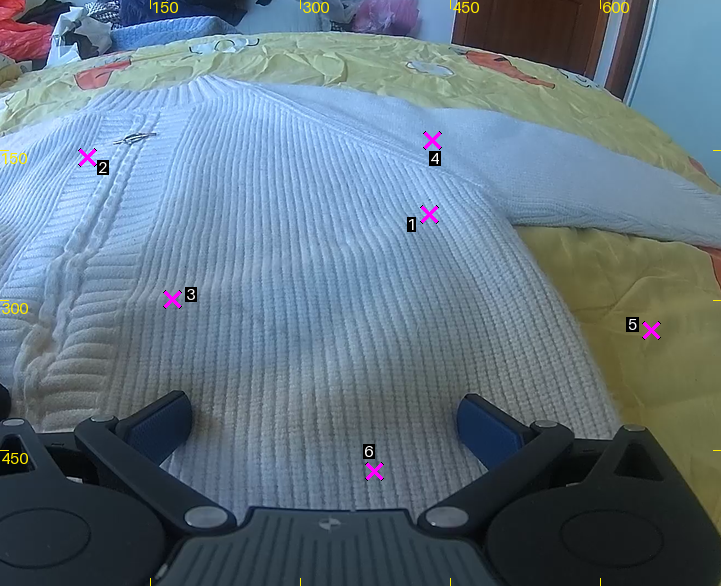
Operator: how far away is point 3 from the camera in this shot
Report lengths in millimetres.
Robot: In camera coordinates, point 3 has a depth of 169 mm.
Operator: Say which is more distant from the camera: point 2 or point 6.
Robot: Between point 2 and point 6, the object deeper in the scene is point 2.
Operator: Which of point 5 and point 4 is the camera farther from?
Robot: Checking point 5 against point 4, the farther from the camera turns out to be point 4.
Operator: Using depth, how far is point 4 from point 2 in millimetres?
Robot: Point 4 and point 2 sit about 267 mm from each other.
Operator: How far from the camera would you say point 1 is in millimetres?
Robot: The camera depth at point 1 is 217 mm.
